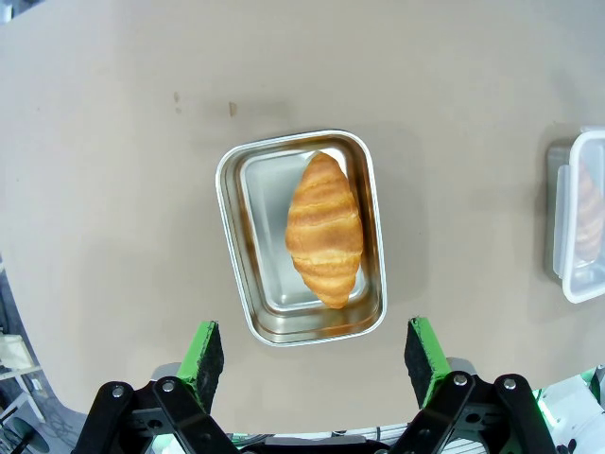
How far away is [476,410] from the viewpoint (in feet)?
0.269

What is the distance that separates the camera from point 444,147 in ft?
1.021

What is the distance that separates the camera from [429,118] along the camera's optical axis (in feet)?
0.998

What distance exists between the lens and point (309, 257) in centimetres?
29.5

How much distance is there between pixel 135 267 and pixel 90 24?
28.3cm

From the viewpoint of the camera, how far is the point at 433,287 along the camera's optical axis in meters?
0.351

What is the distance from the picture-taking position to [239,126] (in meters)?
0.310

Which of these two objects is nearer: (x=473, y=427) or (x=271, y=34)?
(x=473, y=427)

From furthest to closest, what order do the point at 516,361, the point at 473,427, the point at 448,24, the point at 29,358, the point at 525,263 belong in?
1. the point at 29,358
2. the point at 516,361
3. the point at 525,263
4. the point at 448,24
5. the point at 473,427

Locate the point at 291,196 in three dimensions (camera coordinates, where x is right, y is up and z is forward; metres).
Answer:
(-0.010, 0.034, 0.326)

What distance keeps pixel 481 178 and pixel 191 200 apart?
0.974 feet

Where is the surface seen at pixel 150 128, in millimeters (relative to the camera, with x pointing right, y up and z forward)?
(-152, 104, 310)

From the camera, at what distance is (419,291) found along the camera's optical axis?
1.157ft

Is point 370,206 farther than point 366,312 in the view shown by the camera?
No

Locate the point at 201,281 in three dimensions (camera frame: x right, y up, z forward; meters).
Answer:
(-0.107, -0.053, 0.353)

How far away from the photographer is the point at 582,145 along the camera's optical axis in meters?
0.248

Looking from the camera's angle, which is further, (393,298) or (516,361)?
(516,361)

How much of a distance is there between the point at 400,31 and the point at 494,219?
0.217 metres

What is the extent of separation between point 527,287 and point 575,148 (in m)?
0.179

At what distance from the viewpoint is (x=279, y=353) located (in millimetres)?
375

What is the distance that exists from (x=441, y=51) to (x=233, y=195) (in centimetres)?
25.0

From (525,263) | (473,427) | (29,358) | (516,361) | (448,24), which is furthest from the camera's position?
(29,358)

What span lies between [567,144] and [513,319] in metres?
0.223
